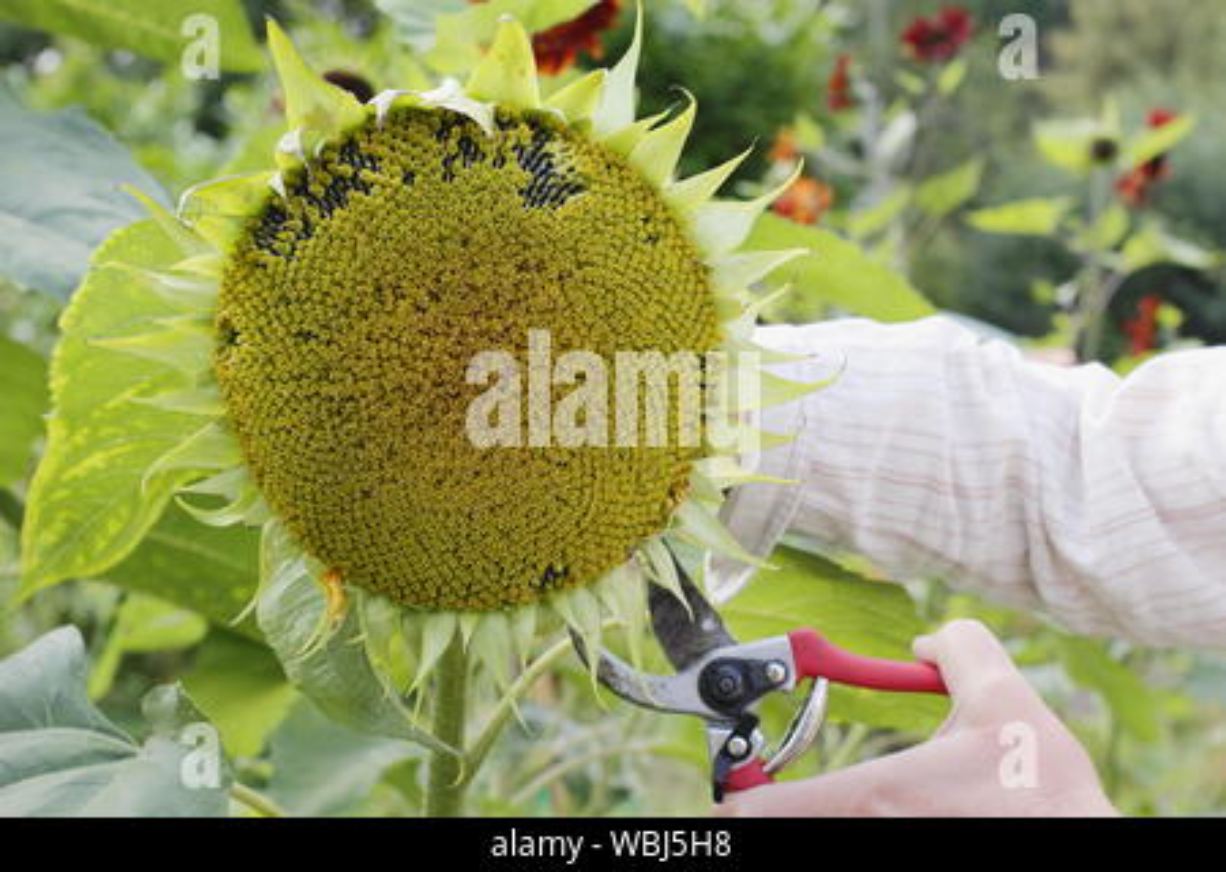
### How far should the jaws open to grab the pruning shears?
around 6.6cm

